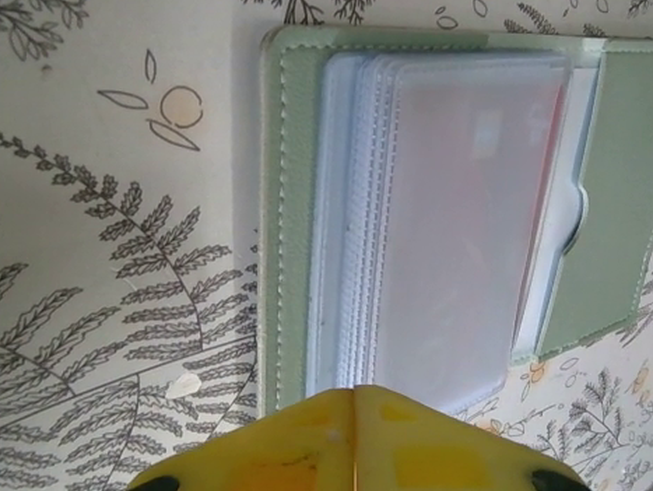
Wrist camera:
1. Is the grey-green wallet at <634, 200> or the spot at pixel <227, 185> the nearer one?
The spot at pixel <227, 185>
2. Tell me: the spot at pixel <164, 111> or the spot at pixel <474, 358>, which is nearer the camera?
The spot at pixel <164, 111>
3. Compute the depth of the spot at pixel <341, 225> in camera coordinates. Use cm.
10.9 centimeters
